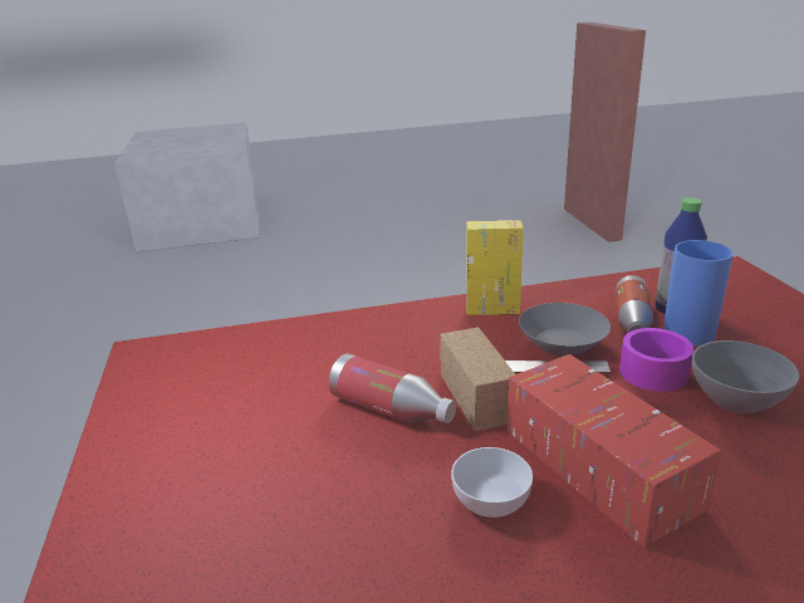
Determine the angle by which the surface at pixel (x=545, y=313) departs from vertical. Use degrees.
38
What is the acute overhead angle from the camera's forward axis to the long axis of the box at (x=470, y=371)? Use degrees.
14
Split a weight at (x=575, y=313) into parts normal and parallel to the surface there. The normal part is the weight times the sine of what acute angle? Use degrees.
38
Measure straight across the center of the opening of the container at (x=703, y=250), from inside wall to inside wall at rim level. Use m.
0.07
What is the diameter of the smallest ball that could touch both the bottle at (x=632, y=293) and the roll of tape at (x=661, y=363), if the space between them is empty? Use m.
0.02
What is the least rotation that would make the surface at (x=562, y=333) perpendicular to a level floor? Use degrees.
88
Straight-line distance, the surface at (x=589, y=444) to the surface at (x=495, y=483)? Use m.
0.12
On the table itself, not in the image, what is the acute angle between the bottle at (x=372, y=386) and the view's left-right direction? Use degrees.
33
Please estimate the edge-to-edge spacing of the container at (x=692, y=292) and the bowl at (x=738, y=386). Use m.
0.08
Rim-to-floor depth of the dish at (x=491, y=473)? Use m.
0.03
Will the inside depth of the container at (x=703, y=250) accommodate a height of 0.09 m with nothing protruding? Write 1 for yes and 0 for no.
1
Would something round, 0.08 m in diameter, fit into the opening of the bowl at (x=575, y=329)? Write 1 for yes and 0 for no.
1
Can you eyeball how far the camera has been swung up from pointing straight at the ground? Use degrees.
63
